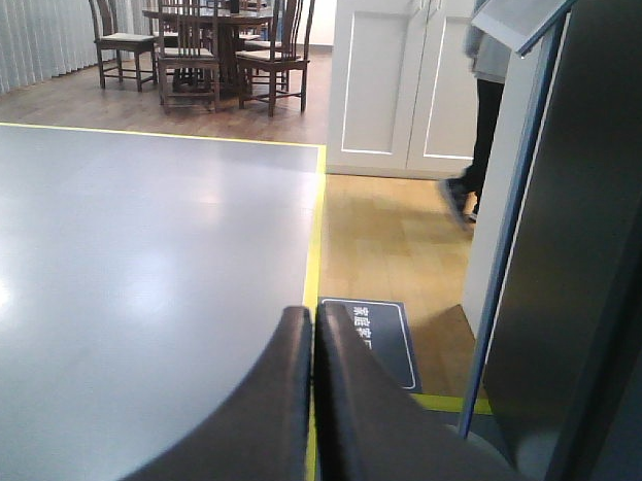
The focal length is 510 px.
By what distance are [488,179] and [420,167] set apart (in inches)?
52.45

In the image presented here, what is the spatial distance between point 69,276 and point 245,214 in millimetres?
834

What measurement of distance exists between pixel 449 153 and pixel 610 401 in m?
2.634

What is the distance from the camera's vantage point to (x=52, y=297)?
1.744 m

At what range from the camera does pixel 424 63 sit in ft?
8.704

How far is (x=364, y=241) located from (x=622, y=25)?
1.451 metres

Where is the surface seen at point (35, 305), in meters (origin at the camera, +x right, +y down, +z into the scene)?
(-0.961, 0.218, 1.708)

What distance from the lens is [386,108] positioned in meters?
2.788

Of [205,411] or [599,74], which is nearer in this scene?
[599,74]

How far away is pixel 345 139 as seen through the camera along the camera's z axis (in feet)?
9.449

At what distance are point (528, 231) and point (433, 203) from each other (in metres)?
1.439

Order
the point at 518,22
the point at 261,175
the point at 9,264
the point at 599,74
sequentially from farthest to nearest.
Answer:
the point at 261,175, the point at 9,264, the point at 599,74, the point at 518,22

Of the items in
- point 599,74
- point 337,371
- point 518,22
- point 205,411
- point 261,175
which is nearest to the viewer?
point 337,371

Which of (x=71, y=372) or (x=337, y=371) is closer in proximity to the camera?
(x=337, y=371)

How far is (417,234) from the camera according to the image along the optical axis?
89.91 inches

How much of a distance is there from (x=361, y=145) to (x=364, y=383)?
2870mm

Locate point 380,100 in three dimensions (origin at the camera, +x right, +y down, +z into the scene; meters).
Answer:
(0.328, -0.774, 2.770)

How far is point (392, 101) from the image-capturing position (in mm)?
2768

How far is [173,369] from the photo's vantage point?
145.8 cm

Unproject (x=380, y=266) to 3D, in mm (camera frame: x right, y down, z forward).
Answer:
(237, 103, 2033)

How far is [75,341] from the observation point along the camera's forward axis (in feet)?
5.057

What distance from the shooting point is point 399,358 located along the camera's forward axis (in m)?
1.552
